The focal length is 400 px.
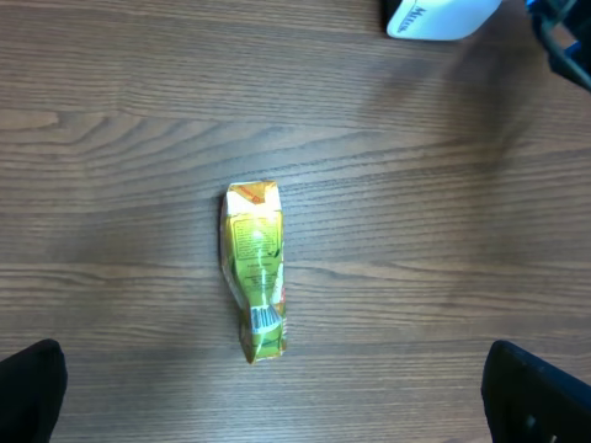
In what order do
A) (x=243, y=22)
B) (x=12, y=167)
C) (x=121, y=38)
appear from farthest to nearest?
1. (x=243, y=22)
2. (x=121, y=38)
3. (x=12, y=167)

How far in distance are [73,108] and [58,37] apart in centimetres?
6.1

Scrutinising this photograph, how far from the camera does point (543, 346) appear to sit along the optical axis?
1.328ft

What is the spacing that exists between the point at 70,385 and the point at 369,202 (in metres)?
0.295

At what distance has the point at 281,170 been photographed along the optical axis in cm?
35.3

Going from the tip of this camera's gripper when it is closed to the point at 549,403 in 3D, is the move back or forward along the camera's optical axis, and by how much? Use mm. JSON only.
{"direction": "back", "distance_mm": 23}

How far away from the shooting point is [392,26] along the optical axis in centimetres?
36.8

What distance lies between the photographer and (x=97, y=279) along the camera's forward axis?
0.313m

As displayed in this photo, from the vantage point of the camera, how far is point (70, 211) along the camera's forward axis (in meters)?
0.311

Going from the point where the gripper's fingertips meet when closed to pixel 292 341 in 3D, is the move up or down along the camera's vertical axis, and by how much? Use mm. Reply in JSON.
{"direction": "down", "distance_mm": 70}

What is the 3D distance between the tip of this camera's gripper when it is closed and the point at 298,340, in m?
0.263

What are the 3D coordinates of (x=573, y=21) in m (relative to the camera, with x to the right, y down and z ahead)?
(0.169, -0.122, 0.253)

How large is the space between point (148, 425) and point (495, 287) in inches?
13.31

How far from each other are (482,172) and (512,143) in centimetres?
4.7

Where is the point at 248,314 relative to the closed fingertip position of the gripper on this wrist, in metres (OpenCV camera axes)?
(-0.027, 0.033, 0.190)

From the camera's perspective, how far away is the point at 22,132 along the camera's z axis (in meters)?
0.306

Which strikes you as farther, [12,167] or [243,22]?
[243,22]

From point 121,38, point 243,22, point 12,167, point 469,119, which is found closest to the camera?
point 12,167

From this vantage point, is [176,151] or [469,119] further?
[469,119]

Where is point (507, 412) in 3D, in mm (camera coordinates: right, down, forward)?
(43, 39, 82)

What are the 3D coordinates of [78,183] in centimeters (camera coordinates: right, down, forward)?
(-17.7, -3.1, 31.4)

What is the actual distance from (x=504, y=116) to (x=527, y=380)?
0.393 m

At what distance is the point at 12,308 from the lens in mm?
297

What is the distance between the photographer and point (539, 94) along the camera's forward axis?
0.421 metres

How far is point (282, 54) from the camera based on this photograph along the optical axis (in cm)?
36.0

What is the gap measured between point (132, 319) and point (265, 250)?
5.11 inches
